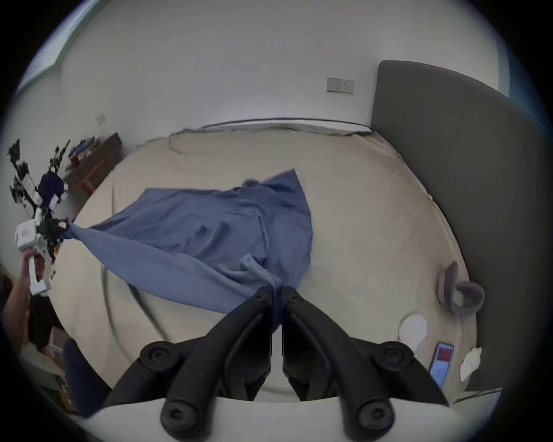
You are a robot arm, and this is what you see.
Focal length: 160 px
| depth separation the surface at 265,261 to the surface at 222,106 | 61.4 cm |
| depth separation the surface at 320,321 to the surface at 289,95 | 79.9 cm |
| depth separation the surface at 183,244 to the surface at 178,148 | 49.0 cm |
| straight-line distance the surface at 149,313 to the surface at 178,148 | 91.9 cm |
